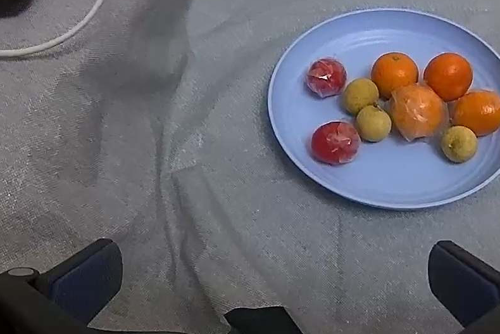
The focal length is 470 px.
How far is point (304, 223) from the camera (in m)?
0.321
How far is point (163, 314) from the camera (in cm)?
24.2
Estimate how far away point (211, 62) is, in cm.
42.4
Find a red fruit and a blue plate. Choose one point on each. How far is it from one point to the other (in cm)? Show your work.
Red fruit: at (335, 143), depth ~ 32.7 cm
Blue plate: at (399, 175), depth ~ 33.2 cm
Difference across the image ~ 5.2 cm
Depth difference = 33.2 - 32.7 = 0.5 cm
Total distance = sqrt(difference across the image**2 + depth difference**2) = sqrt(5.2**2 + 0.5**2) = 5.2 cm
